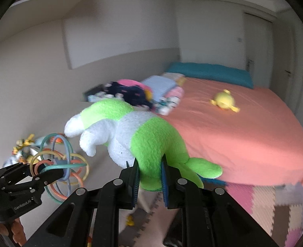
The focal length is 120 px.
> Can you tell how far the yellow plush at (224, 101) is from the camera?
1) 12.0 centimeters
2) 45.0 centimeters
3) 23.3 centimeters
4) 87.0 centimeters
4
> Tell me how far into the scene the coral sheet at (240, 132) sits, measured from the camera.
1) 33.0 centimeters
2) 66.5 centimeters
2
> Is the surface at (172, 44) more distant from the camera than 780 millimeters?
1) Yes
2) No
1
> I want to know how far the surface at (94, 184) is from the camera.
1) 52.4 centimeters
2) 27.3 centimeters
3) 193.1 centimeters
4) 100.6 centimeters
2
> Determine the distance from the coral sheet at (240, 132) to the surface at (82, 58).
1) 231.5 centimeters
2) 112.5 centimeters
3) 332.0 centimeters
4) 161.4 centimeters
2
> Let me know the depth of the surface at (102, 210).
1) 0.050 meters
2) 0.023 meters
1
